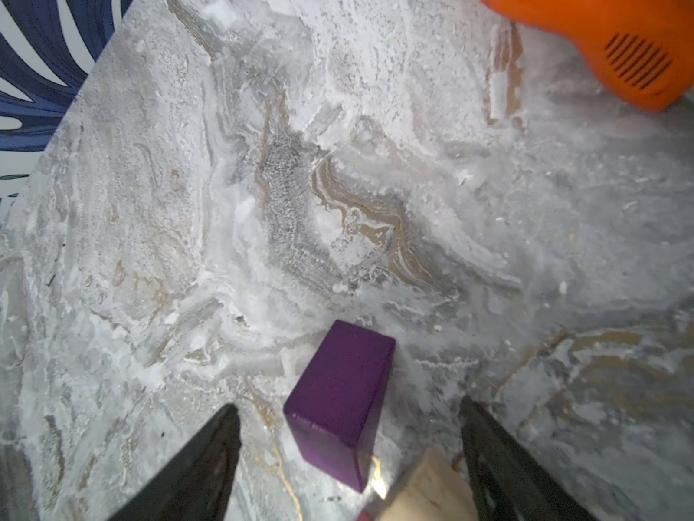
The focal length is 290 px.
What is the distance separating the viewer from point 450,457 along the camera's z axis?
0.105m

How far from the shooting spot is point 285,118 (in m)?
0.155

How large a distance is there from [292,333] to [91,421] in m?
0.148

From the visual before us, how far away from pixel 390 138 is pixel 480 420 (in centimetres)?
10.7

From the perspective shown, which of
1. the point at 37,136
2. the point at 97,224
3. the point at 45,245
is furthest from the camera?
the point at 37,136

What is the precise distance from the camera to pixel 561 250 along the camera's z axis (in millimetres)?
100

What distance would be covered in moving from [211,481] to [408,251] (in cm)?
9.4

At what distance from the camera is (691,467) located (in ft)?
0.269

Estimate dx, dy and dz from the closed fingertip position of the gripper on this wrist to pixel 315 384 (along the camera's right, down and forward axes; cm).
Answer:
(-1.4, -0.7, 1.1)

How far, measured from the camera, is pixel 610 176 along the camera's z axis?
3.86 inches

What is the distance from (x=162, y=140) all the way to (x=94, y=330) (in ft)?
0.400

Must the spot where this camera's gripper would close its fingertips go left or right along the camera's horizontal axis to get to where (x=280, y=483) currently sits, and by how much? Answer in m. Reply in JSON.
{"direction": "left", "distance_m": 0.031}

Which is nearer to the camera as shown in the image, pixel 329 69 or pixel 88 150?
pixel 329 69

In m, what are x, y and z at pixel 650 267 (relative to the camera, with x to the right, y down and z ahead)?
(0.097, 0.002, 0.091)

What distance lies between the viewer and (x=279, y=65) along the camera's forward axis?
0.530ft

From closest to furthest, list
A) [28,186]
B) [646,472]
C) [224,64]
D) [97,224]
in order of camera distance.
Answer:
[646,472] < [224,64] < [97,224] < [28,186]

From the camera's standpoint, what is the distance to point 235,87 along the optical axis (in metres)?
0.172

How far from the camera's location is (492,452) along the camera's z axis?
0.245ft

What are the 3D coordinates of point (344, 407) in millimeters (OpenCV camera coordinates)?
(-1, 47, 100)

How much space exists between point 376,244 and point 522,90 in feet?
0.265

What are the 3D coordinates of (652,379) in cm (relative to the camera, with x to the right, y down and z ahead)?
(9.3, 3.4, 8.7)

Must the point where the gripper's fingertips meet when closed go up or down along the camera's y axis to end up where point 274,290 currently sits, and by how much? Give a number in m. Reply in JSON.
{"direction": "up", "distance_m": 0.035}

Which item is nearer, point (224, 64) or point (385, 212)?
point (385, 212)

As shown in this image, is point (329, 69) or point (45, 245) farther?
point (45, 245)

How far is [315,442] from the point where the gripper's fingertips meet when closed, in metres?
0.018

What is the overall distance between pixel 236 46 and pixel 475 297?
0.624ft

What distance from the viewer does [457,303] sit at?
0.111 meters
